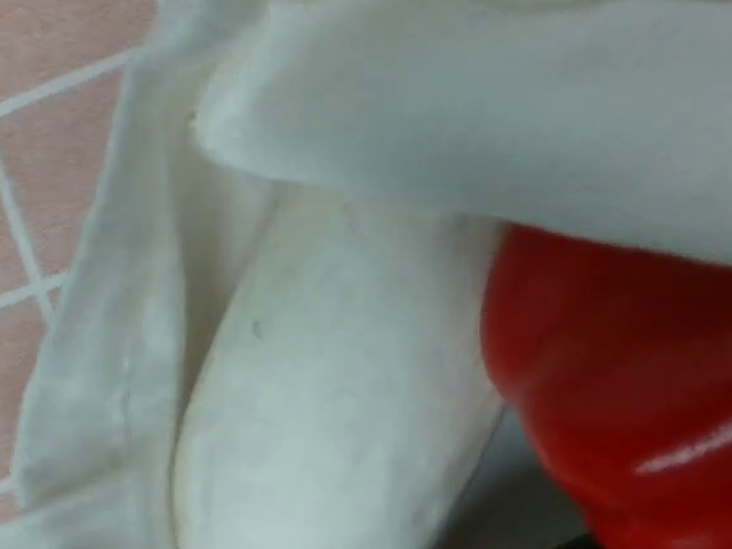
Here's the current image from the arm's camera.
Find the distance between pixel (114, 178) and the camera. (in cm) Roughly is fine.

24 cm

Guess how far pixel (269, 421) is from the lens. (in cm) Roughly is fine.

21 cm

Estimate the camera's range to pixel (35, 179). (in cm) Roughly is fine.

25 cm

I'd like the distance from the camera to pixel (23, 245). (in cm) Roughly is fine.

25 cm

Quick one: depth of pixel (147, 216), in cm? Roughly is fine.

23 cm

